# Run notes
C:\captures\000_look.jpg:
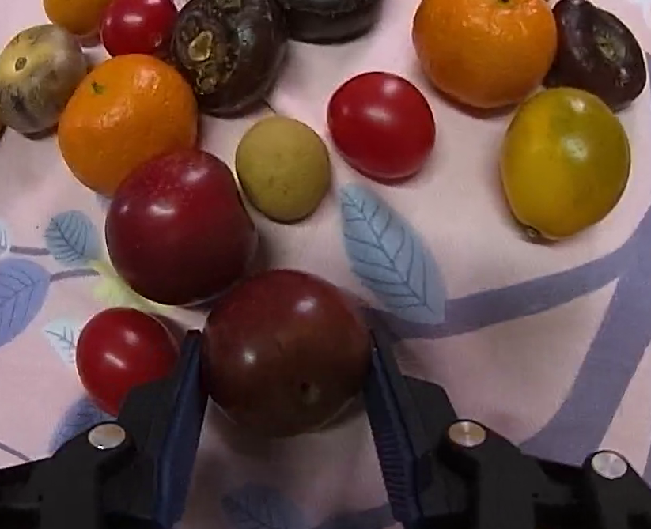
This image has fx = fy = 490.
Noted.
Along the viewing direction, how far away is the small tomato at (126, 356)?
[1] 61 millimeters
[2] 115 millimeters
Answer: [2] 115 millimeters
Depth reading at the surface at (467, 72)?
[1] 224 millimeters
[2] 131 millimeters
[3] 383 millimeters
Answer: [2] 131 millimeters
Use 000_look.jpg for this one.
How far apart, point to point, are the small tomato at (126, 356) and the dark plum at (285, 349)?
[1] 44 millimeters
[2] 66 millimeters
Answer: [1] 44 millimeters
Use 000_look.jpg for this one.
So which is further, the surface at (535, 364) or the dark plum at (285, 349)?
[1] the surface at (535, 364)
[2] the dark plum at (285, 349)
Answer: [1] the surface at (535, 364)
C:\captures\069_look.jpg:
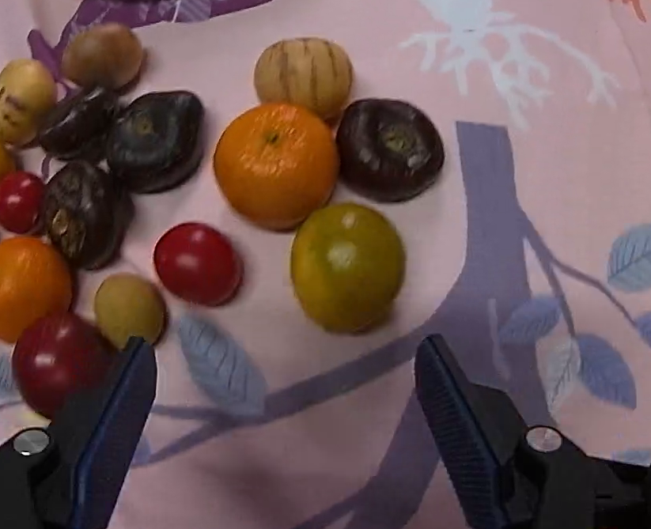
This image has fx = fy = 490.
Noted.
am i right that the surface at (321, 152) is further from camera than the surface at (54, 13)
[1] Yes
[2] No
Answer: [2] No
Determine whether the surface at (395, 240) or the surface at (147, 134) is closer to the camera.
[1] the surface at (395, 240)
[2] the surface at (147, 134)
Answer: [1] the surface at (395, 240)
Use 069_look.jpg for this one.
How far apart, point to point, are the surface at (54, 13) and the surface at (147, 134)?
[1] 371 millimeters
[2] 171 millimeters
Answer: [2] 171 millimeters
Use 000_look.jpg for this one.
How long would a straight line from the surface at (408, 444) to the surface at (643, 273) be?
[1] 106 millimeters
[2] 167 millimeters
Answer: [1] 106 millimeters
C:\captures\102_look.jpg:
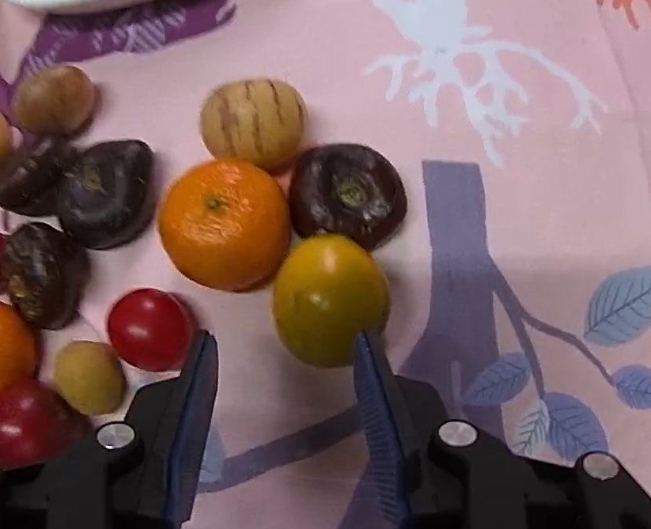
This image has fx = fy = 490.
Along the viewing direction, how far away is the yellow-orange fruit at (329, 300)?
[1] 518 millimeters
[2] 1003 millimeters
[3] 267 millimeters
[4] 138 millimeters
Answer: [4] 138 millimeters
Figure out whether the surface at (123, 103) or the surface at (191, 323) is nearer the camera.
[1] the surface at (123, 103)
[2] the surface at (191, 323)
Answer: [2] the surface at (191, 323)
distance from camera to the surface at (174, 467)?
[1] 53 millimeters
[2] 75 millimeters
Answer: [2] 75 millimeters
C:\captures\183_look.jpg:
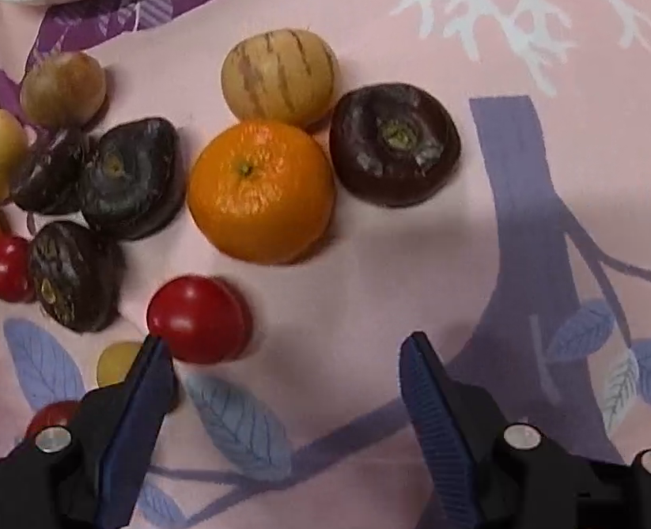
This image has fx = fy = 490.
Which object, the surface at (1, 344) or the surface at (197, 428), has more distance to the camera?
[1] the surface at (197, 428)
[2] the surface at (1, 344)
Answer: [2] the surface at (1, 344)
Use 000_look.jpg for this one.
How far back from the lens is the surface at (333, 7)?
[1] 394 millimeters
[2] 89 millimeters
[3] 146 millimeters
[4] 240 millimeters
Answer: [3] 146 millimeters
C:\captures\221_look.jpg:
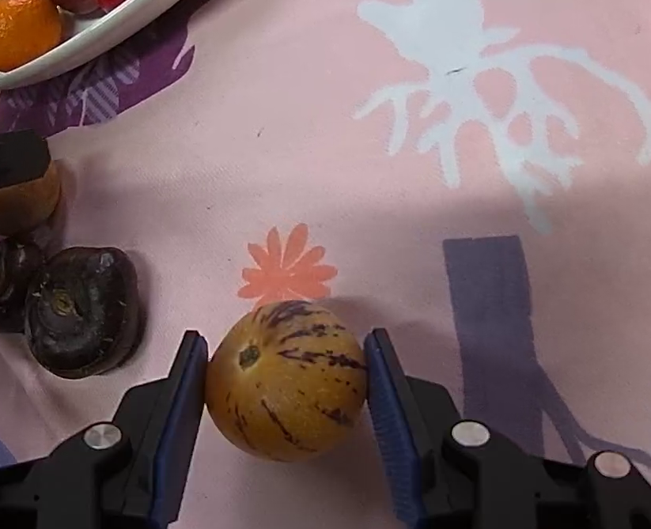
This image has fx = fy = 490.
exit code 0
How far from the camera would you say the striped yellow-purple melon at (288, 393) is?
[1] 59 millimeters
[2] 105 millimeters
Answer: [2] 105 millimeters
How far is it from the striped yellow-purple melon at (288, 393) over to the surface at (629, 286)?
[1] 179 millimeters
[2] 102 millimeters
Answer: [2] 102 millimeters
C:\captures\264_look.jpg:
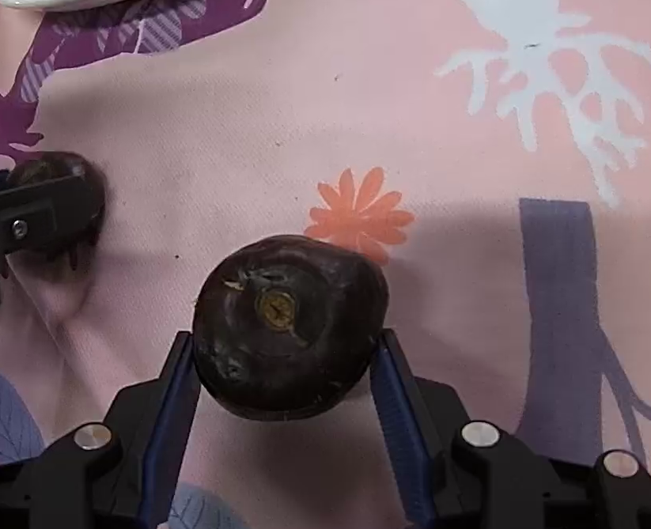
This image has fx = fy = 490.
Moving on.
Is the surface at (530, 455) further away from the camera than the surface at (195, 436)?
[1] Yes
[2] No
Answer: [2] No
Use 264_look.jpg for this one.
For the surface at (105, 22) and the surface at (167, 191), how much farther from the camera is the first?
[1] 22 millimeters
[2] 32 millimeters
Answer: [2] 32 millimeters
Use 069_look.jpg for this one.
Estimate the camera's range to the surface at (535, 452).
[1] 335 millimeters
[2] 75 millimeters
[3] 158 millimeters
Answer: [2] 75 millimeters
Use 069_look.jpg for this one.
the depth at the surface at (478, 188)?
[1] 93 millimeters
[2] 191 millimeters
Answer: [2] 191 millimeters
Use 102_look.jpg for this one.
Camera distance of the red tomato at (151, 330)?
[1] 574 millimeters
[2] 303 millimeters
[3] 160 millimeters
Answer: [3] 160 millimeters
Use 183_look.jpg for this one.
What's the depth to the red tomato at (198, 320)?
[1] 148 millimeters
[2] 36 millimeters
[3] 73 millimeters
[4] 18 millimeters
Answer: [1] 148 millimeters
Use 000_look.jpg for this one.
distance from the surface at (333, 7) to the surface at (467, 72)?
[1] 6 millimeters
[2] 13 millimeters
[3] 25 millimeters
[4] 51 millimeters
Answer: [4] 51 millimeters
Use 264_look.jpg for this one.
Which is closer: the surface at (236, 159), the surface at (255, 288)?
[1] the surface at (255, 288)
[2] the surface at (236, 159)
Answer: [1] the surface at (255, 288)
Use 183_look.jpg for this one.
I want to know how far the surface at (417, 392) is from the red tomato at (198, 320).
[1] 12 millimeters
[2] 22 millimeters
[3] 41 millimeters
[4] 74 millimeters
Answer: [4] 74 millimeters
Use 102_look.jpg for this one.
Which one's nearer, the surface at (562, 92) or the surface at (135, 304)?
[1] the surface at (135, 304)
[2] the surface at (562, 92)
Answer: [1] the surface at (135, 304)
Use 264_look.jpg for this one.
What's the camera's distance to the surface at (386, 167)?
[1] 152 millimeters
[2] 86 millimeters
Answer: [1] 152 millimeters
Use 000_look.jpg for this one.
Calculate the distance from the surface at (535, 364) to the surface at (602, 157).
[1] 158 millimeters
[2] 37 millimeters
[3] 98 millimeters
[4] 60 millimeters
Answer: [4] 60 millimeters
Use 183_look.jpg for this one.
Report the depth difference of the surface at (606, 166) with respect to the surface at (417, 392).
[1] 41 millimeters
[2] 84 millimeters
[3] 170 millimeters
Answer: [1] 41 millimeters
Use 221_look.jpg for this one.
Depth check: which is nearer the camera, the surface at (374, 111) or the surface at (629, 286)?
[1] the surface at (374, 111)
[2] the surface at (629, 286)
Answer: [2] the surface at (629, 286)
